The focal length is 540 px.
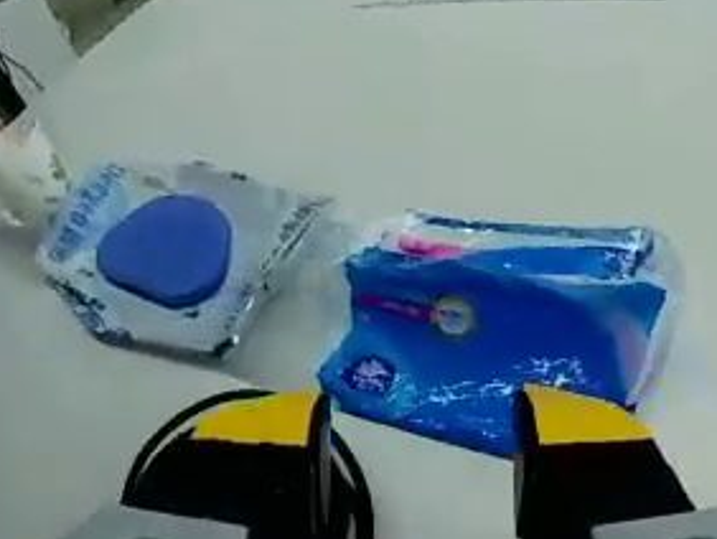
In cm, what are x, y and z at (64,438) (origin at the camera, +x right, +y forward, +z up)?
(-16.0, 25.5, -10.1)

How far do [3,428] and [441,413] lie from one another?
26.3 cm

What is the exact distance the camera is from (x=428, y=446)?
20.3 cm

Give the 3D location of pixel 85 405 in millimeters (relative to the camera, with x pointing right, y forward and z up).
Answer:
(-150, 266, -82)

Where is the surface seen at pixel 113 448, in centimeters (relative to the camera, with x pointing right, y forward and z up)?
(-12.4, 24.4, -9.6)

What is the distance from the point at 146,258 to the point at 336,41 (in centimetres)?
25.6

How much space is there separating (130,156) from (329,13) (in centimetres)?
23.6

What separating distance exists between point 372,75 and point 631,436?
0.344m

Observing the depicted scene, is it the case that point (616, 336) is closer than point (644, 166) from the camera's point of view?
Yes

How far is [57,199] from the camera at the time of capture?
1.162 feet

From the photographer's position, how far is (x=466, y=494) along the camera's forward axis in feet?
0.610

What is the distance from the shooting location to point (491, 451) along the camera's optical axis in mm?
190

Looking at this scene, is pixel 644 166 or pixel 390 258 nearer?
pixel 390 258

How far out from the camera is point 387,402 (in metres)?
0.211

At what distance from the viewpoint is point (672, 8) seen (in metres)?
0.323

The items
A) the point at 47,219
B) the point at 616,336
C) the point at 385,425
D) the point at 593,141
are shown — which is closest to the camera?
the point at 616,336

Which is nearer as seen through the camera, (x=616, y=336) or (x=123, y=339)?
(x=616, y=336)

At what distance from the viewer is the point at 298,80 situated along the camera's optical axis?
412 millimetres

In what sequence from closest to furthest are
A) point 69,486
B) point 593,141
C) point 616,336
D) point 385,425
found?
point 616,336 → point 385,425 → point 69,486 → point 593,141

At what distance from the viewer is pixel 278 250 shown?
0.891ft

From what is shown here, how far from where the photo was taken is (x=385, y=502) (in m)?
0.194

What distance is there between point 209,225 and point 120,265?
6.5cm

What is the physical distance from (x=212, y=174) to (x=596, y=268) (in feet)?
0.796
